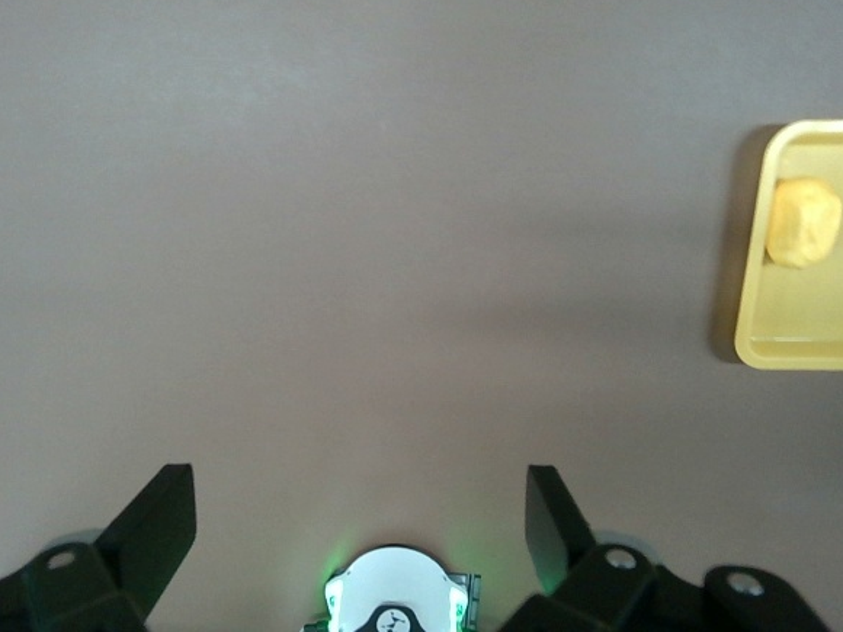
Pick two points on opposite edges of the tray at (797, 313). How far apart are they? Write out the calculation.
True span: about 26.2 cm
Edge pixels: (796, 122), (796, 368)
Span in the image = 368 - 122 = 246 px
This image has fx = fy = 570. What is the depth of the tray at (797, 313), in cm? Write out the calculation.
Distance = focal length * true span / span in the image = 570 * 26.2 / 246 = 60.7 cm
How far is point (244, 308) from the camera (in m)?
0.657
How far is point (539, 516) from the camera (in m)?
0.135
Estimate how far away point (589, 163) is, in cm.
59.1
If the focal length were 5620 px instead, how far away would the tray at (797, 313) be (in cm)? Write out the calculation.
Distance = focal length * true span / span in the image = 5620 * 26.2 / 246 = 598.6 cm
